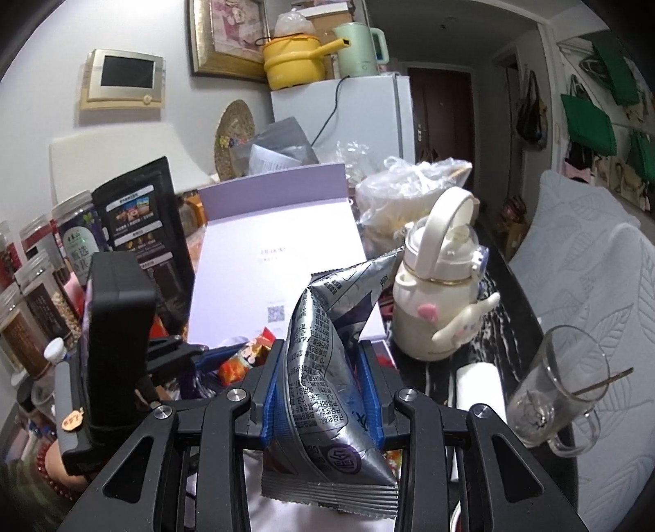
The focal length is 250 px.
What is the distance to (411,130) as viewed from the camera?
0.717 meters

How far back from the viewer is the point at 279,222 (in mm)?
344

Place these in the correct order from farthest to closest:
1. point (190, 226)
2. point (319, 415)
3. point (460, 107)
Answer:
point (460, 107)
point (190, 226)
point (319, 415)

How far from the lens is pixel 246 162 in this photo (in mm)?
506

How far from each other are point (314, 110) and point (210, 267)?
2.426 ft

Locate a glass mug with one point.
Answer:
[560,384]

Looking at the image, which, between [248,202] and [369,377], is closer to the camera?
[369,377]

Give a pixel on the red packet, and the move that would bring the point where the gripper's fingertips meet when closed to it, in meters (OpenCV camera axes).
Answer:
(246, 355), offset (-0.060, 0.023, 0.056)

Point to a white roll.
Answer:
[479,388]

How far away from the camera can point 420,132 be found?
2.895 m

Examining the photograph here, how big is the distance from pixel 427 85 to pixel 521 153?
1.684 m

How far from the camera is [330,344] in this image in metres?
0.089

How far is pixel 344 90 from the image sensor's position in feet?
2.242

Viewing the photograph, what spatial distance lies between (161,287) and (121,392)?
29.3cm

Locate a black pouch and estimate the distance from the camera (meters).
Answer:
(143, 229), 0.288 meters

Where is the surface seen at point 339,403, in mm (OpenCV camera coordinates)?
(6, 41, 76)

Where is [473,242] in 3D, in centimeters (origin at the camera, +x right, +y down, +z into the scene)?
(14.4, -3.5, 20.9)

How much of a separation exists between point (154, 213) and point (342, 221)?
0.266 metres

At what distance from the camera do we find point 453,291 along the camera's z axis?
0.215 metres

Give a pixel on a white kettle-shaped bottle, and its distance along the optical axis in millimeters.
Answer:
(437, 303), 221 millimeters

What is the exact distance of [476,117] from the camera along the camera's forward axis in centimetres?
239.9

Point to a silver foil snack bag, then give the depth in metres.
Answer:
[327, 359], 0.085 metres

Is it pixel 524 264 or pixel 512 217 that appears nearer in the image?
pixel 524 264
